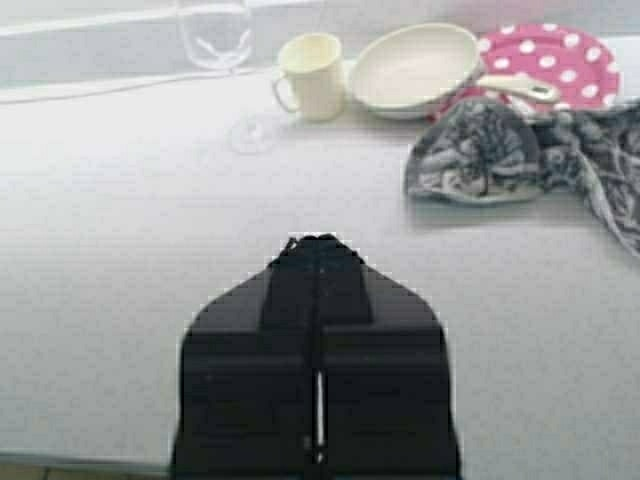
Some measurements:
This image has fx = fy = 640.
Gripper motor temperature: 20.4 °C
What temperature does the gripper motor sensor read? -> 20.4 °C
How far does the spot at [441, 273] lie from the point of view of this shot in centimetres? Just the number. -> 61.0
Which one is closer up, the spot at [244, 165] or the spot at [168, 322]? -> spot at [168, 322]
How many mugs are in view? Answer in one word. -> One
From the camera, how far is the pink dotted plate at pixel [560, 60] in centimetres? Just the number. -> 73.8
I'd like to know the distance between the pink dotted plate at pixel [560, 60] and the spot at [86, 100]. (Unit: centimetres) Just the number. -> 63.7
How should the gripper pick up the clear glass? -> Grip it gently and keep it upright, since it may be fragile.
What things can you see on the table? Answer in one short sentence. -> There is a clear glass, a cream mug, a pan, a pink plate with white dots and a patterned grey cloth.
